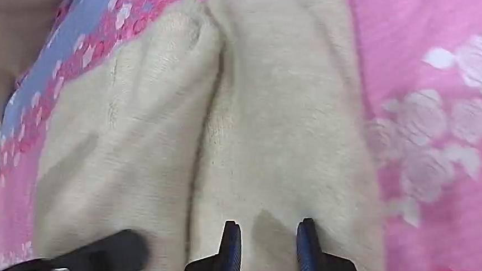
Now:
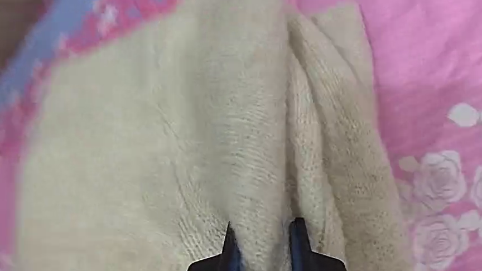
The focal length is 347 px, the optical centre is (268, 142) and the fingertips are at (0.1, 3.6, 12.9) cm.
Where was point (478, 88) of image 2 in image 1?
[452, 34]
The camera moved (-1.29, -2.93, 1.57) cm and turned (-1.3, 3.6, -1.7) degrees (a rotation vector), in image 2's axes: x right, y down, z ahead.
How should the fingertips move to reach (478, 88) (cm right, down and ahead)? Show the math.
Same point in image 1: (452, 34)
Lens distortion: too large to triangulate
Depth by eye: about 13.7 cm
Right of the camera: about 9.7 cm
Down from the camera: about -2.5 cm
Offset = (right, down, depth) - fingertips = (9.7, -2.5, 13.7) - (0.1, 3.6, 12.9) = (9.6, -6.1, 0.8) cm
Would closing now pinch that exact spot? no
